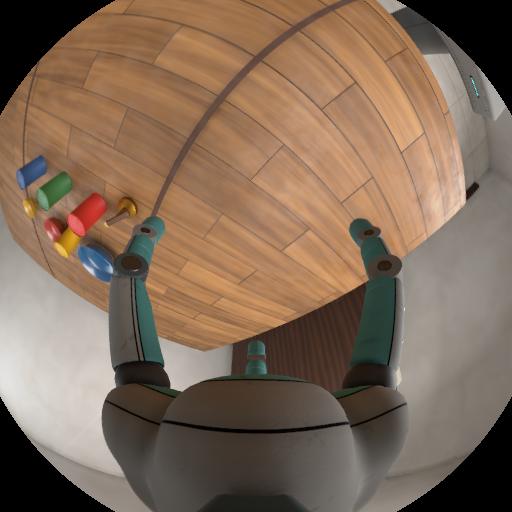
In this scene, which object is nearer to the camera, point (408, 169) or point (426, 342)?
point (408, 169)

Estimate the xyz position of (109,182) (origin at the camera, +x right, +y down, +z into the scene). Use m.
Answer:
(-0.332, -0.167, 0.276)

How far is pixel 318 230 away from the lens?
374 mm

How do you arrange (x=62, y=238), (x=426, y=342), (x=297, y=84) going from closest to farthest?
(x=297, y=84) → (x=62, y=238) → (x=426, y=342)

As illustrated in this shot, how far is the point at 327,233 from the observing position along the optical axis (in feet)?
1.241

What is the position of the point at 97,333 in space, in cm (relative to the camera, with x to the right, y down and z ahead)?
(-139.9, 68.4, 99.5)

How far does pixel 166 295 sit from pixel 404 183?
0.798m

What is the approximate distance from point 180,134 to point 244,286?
431 mm

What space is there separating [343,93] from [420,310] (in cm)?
180.1

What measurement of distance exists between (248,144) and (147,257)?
9.73 inches

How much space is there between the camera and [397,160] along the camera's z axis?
0.235 metres

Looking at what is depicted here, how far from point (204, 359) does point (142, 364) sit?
6.328 ft

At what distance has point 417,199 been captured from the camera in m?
0.286

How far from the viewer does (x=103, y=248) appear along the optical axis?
0.396 meters

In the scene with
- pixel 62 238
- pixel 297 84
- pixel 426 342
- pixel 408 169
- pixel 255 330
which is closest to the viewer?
pixel 297 84

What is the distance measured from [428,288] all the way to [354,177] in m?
1.697

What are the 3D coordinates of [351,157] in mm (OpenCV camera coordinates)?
(173, -178, 252)

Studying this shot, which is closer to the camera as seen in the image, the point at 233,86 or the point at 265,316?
the point at 233,86

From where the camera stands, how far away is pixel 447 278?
91.6cm

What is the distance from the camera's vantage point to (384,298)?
64 millimetres

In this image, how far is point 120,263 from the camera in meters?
0.075

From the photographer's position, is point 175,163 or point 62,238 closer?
point 175,163

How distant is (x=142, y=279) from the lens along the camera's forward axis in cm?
8.1
